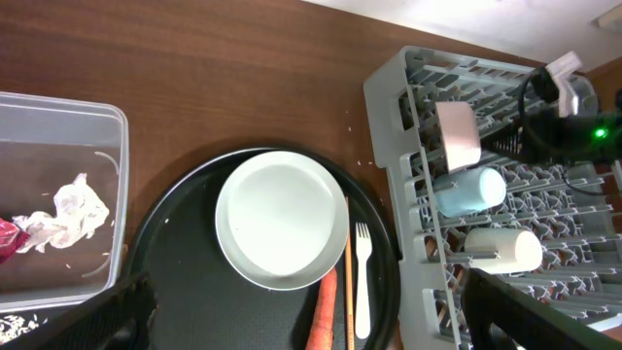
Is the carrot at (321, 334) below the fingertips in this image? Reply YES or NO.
YES.
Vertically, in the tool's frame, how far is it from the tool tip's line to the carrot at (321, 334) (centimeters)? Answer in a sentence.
Go 28.2 centimetres down.
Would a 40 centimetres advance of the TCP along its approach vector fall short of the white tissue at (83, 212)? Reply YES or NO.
NO
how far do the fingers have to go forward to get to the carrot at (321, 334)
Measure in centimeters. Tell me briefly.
Still 19.7 centimetres.
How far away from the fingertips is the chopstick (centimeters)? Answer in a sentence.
The gap is 37.8 centimetres.
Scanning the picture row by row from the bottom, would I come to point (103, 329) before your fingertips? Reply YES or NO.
YES.
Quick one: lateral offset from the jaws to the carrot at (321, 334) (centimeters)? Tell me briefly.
Something like 1.2 centimetres right.
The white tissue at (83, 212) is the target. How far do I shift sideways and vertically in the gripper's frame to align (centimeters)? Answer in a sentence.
It's 25.5 centimetres left and 11.8 centimetres down.
